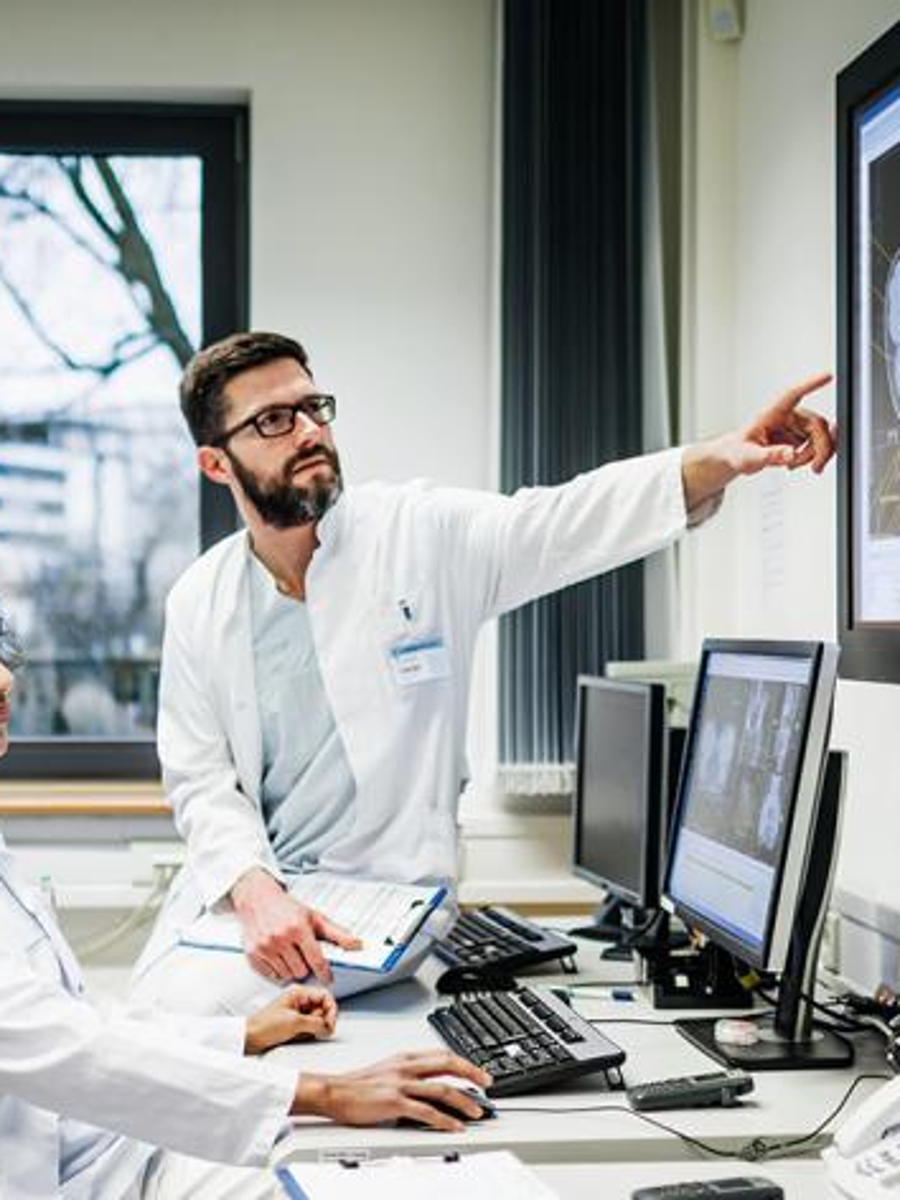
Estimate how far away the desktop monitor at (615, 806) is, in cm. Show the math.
Edge pixels: (622, 680), (618, 898)
Real span ~ 32.5 cm
Apparent span = sqrt((622 - 618)**2 + (898 - 680)**2) = 218 px
Focal length ~ 1470 px
Depth = focal length * real span / apparent span = 1470 * 32.5 / 218 = 219.2 cm
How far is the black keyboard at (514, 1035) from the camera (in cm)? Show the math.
Edge pixels: (427, 1018), (625, 1060)
Real span ~ 21.2 cm
Apparent span = sqrt((625 - 427)**2 + (1060 - 1018)**2) = 202 px
Depth = focal length * real span / apparent span = 1470 * 21.2 / 202 = 154.3 cm
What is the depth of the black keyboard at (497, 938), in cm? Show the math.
Edge pixels: (434, 949), (577, 949)
Real span ~ 19.9 cm
Apparent span = 577 - 434 = 143 px
Depth = focal length * real span / apparent span = 1470 * 19.9 / 143 = 204.6 cm
